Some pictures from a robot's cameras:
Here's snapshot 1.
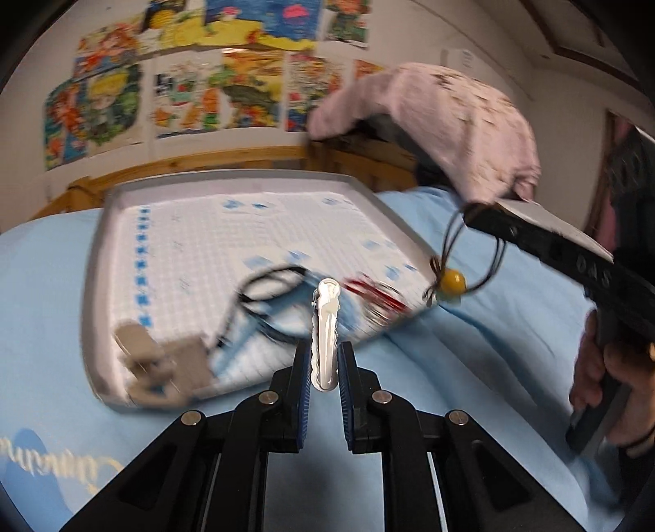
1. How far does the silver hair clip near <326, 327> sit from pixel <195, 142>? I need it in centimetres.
100.1cm
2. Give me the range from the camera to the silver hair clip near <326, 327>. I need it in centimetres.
13.0cm
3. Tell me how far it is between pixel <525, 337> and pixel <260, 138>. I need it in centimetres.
106.6cm
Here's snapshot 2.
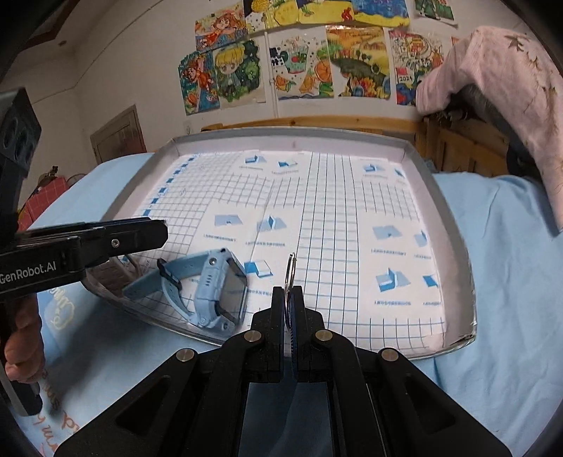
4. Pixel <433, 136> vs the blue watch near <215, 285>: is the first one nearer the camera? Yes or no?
no
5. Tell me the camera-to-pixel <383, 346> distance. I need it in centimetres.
11.7cm
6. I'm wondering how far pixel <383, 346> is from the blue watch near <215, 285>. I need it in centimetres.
11.2cm
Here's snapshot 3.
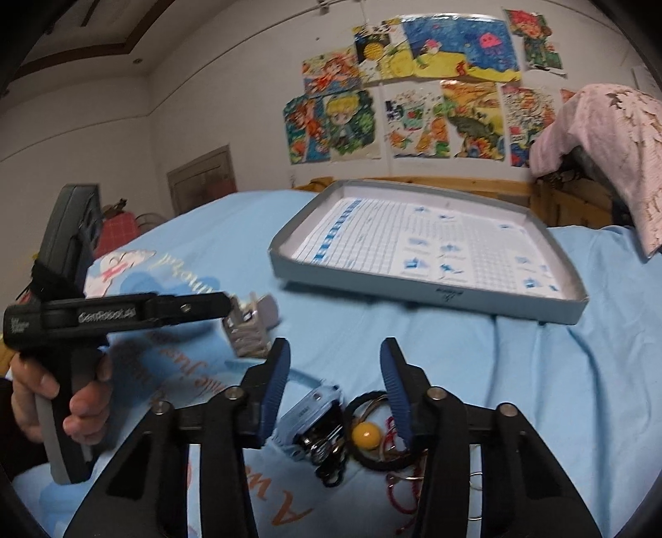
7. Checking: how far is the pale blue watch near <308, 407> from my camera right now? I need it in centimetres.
12.9cm
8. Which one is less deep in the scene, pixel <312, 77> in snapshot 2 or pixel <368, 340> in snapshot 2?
pixel <368, 340> in snapshot 2
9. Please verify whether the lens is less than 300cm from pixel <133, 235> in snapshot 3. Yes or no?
yes
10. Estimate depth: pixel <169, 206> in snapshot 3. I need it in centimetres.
196.1cm
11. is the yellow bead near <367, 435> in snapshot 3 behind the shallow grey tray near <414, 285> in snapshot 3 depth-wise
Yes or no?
no
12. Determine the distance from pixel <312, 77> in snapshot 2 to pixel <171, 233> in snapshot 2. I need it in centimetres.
92.6cm
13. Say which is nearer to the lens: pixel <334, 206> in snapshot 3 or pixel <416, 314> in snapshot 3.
pixel <416, 314> in snapshot 3
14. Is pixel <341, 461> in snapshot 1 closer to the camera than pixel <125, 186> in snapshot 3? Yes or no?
yes
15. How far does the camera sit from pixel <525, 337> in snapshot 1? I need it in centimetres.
19.8cm
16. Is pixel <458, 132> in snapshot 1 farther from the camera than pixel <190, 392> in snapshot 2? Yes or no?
yes
